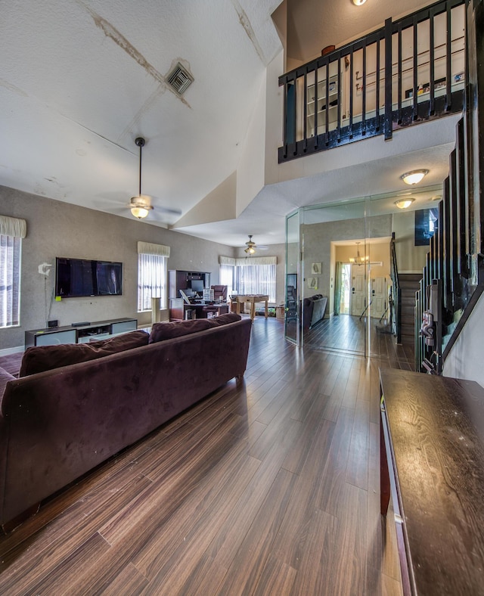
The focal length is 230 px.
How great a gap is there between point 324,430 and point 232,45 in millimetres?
4245

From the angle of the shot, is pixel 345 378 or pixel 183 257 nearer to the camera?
pixel 345 378

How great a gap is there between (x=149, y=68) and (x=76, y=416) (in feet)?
11.7

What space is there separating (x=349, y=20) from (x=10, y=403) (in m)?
5.79

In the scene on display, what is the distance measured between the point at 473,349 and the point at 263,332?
427cm

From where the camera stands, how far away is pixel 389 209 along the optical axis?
14.4 feet

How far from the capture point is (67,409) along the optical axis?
1.29m

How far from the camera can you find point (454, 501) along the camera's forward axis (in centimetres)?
52

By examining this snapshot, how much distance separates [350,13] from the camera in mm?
3293

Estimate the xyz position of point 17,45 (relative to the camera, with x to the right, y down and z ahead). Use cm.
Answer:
(-212, -239, 216)

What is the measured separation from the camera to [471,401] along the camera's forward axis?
96 cm

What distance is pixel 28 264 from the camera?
12.6ft

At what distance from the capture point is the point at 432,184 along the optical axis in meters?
3.39

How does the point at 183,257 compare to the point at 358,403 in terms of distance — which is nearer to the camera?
the point at 358,403

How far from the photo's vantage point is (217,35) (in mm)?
2553

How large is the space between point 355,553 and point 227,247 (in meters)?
8.35

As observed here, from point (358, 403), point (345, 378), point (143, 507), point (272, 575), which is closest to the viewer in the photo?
point (272, 575)

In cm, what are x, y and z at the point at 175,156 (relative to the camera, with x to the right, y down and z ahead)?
(-113, -239, 387)

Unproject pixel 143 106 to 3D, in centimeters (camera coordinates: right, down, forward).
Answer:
(-128, -248, 296)

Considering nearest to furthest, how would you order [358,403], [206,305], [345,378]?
[358,403] < [345,378] < [206,305]

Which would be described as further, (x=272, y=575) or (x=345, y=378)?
(x=345, y=378)

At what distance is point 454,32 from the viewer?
3180 mm

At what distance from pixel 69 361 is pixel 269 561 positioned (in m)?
1.45
